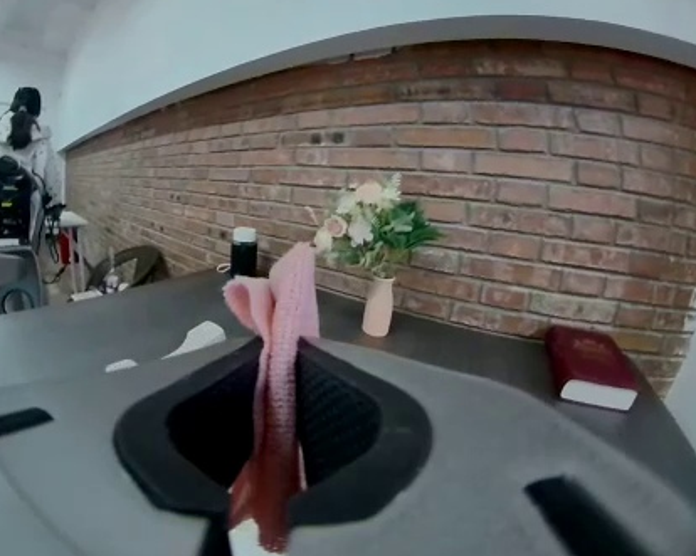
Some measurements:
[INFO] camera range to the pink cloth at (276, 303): 11.1 cm
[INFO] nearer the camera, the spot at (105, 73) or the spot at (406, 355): the spot at (406, 355)
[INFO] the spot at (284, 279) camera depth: 11.2 cm
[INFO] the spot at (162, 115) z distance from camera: 87.1 cm
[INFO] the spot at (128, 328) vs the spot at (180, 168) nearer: the spot at (128, 328)
